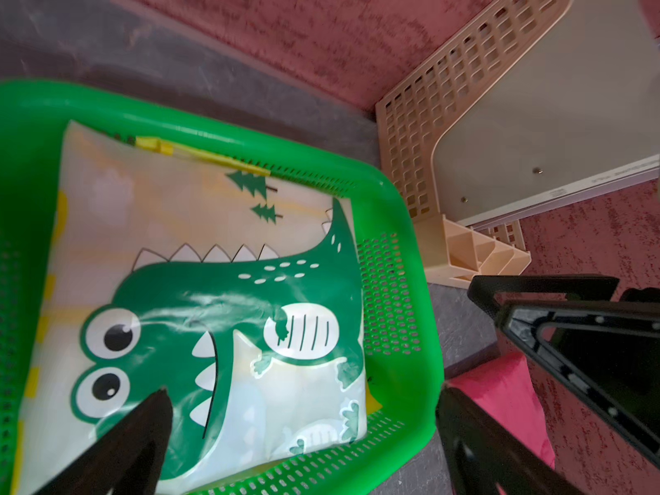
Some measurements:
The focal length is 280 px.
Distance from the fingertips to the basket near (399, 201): 0.283 metres.
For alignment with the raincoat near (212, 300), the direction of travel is left.
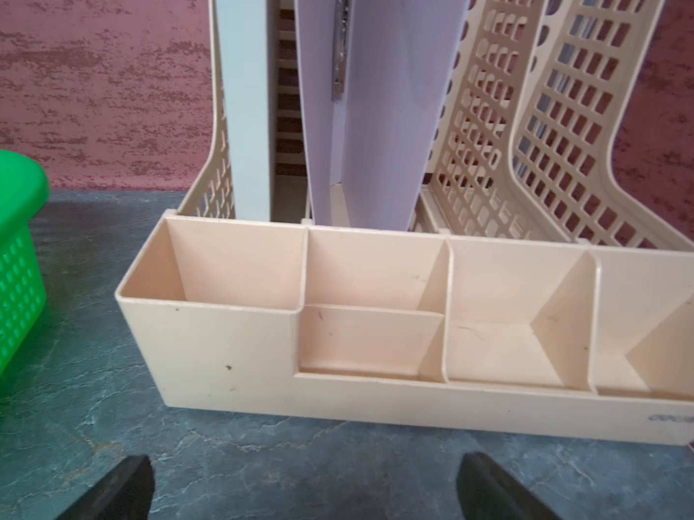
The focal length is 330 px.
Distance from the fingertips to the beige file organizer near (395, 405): 0.107 metres.
